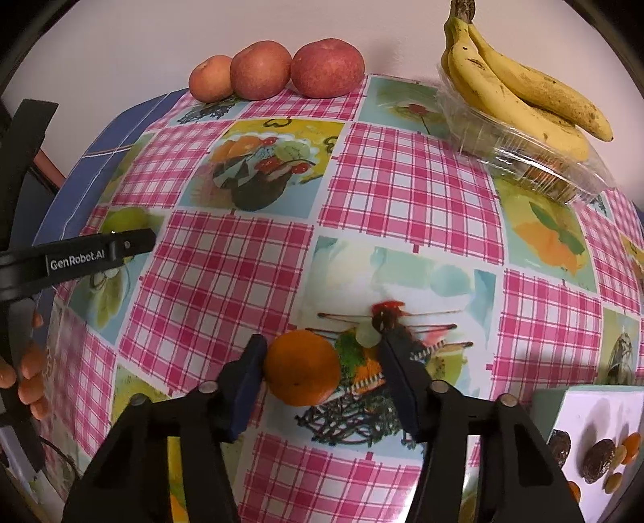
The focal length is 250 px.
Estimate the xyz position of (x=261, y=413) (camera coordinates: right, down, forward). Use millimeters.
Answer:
(-33, 76, 119)

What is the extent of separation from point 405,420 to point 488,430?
2.8 centimetres

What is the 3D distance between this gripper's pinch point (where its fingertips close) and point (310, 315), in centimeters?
1.7

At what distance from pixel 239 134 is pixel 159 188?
92 millimetres

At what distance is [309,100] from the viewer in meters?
0.22

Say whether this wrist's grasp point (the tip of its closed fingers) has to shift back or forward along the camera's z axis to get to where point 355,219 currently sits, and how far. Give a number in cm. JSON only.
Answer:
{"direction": "forward", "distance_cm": 2.1}

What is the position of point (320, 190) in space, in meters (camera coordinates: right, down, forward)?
(0.000, -0.059, 0.162)

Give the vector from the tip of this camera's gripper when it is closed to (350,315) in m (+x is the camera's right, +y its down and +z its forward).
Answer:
(0.015, -0.015, 0.004)

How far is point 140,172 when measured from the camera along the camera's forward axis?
0.20 metres

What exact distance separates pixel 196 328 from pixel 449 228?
17.3 centimetres

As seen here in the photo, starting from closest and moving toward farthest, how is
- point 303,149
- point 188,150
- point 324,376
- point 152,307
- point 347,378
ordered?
point 324,376
point 347,378
point 152,307
point 303,149
point 188,150

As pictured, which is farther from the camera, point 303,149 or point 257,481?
point 303,149

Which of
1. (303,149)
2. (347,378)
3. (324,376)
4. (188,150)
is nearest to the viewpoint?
(324,376)

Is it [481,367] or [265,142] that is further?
[265,142]

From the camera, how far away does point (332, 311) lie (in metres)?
0.14

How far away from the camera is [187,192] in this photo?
0.18 meters

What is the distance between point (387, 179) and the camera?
0.525ft

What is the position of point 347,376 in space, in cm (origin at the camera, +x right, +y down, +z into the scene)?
(1.4, 5.3, 12.3)

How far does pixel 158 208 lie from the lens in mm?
179

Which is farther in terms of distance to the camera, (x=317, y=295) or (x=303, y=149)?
(x=303, y=149)

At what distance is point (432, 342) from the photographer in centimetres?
12.3

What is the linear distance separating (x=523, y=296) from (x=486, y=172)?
10.8 cm

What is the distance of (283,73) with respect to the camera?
0.20 metres

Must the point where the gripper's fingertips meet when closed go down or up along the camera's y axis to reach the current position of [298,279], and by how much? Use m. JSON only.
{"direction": "up", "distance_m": 0.035}

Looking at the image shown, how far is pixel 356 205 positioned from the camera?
15.4 cm

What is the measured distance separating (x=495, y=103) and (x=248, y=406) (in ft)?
0.73

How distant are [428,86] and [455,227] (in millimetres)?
231
